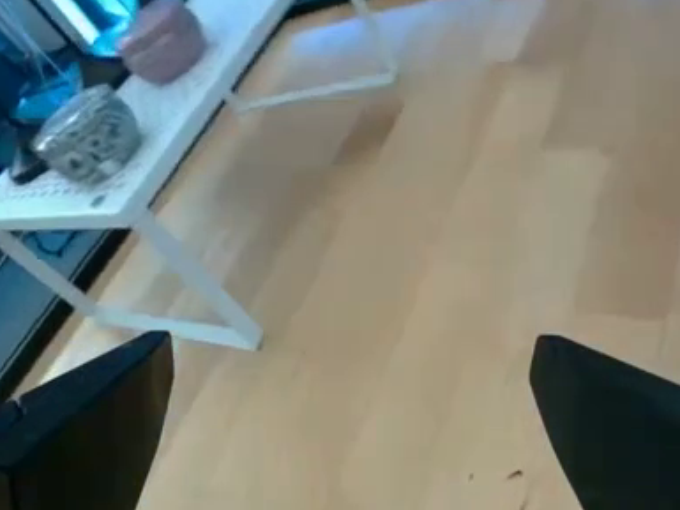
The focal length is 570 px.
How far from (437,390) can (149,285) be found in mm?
321

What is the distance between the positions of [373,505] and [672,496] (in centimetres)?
25.3

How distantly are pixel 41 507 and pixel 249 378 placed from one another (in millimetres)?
349

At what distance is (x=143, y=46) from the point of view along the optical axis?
1.278 ft

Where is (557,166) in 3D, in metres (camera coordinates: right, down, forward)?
(0.147, -0.060, 0.400)

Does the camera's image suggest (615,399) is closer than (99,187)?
Yes

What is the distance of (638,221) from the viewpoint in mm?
345

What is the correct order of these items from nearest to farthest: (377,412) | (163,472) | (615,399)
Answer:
(615,399) → (377,412) → (163,472)

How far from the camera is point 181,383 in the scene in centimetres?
43.3

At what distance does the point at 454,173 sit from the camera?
0.445m

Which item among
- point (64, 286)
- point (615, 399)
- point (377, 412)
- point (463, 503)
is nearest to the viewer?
point (615, 399)

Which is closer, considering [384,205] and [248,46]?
[248,46]

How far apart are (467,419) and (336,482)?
0.082 meters

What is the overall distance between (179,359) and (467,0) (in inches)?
18.21

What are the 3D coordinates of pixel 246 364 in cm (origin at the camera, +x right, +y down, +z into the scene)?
(-6.9, 8.0, 41.5)

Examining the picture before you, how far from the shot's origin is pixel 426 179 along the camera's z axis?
1.490 feet

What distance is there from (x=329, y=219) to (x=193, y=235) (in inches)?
6.39

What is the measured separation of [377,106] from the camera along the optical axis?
0.554 m

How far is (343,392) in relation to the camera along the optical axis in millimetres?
361

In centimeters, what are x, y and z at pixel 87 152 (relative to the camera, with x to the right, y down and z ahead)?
(-15.2, -6.2, 33.3)

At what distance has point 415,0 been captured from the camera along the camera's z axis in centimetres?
66.2

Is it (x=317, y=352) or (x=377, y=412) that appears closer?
(x=377, y=412)

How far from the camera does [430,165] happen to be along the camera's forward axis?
46.4cm
